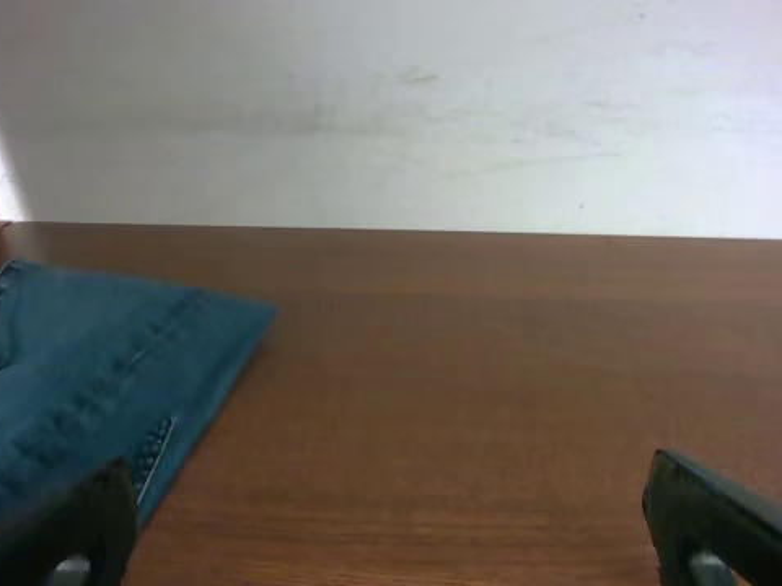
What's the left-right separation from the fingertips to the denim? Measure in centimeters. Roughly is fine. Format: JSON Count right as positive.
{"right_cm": -20}
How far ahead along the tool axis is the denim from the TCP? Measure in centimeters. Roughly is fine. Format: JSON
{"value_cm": 20}
